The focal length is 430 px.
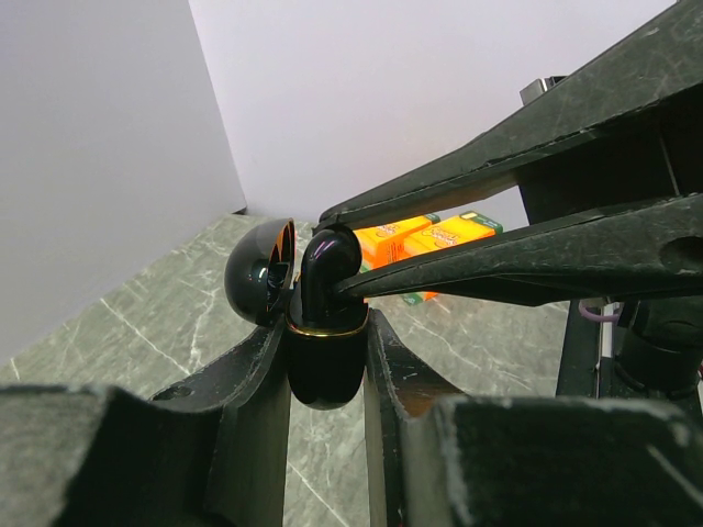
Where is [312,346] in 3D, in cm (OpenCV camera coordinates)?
(-1.0, 2.1, 11.1)

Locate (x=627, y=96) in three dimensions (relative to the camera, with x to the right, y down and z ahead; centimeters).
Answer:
(5.8, -3.6, 8.9)

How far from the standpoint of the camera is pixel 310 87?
749 millimetres

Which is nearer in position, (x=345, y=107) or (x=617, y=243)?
(x=617, y=243)

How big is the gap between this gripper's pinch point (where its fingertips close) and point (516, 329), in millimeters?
429

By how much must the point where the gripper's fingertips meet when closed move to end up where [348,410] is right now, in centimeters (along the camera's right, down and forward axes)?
(0.4, 13.5, 30.7)

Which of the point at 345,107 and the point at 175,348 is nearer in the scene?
the point at 175,348

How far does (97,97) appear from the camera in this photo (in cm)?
66.3

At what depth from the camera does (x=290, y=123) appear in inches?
31.82

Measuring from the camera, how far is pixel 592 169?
118mm

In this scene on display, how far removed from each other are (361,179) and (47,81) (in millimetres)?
503

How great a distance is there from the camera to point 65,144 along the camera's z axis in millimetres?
638

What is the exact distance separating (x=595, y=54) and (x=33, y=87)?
0.750 meters

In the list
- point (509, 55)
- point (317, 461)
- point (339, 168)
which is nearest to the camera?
point (317, 461)

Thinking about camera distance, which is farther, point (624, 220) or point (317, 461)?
point (317, 461)

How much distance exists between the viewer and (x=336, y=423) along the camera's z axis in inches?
17.50

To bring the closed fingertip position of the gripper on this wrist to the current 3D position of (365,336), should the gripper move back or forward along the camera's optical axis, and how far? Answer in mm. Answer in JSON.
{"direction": "back", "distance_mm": 31}

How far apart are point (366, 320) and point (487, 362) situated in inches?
15.88

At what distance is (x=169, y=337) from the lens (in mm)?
608

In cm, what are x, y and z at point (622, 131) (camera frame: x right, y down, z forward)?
(6.0, -3.0, 9.4)

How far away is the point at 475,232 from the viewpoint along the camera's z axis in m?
0.599

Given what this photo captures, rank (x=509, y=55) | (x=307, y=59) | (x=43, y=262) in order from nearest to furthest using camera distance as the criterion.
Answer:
1. (x=509, y=55)
2. (x=43, y=262)
3. (x=307, y=59)

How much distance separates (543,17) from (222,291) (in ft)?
1.958

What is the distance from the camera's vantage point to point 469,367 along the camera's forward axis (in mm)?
482

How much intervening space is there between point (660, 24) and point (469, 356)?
1.459 feet

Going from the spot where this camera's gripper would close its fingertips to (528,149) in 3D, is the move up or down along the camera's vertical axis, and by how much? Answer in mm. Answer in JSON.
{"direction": "up", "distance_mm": 44}

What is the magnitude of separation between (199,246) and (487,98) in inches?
22.77
